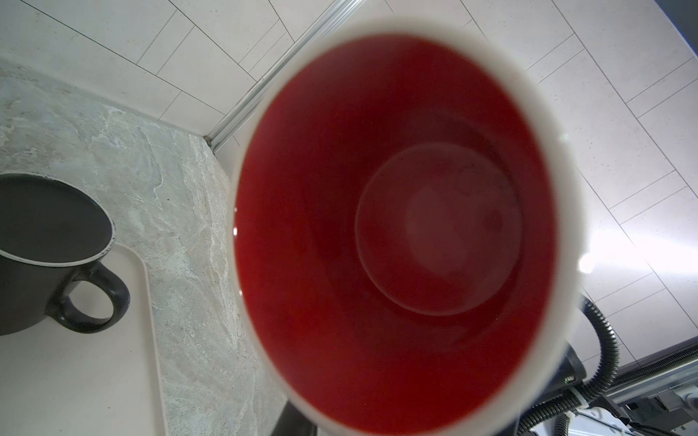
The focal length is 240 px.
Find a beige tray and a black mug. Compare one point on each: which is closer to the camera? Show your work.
Beige tray: pixel (78, 383), depth ≈ 21.6 cm
Black mug: pixel (56, 227), depth ≈ 18.3 cm
Comparison: 18.3 < 21.6
Closer to the camera: black mug
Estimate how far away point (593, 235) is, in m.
0.54
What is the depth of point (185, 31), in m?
0.45
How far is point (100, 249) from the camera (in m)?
0.20
